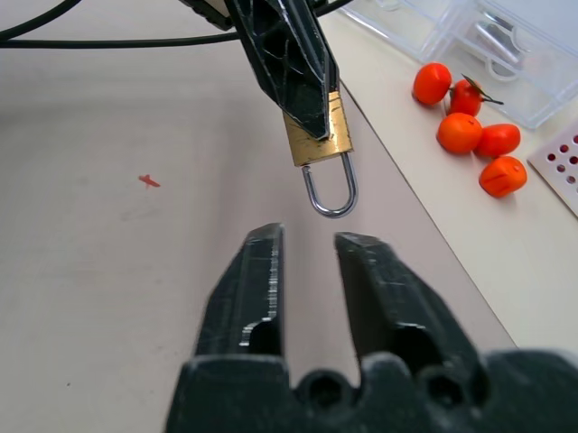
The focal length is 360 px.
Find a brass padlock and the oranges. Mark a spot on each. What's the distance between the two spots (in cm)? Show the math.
Brass padlock: at (316, 153), depth ≈ 13.0 cm
Oranges: at (461, 130), depth ≈ 34.8 cm
Offset across the image ≈ 17.2 cm
Depth offset = 34.8 - 13.0 = 21.8 cm
Straight-line distance = sqrt(offset across the image^2 + depth offset^2) = sqrt(17.2^2 + 21.8^2) = 27.8 cm
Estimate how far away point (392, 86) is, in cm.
39.1
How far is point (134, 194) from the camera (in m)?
0.24
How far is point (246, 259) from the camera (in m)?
0.08
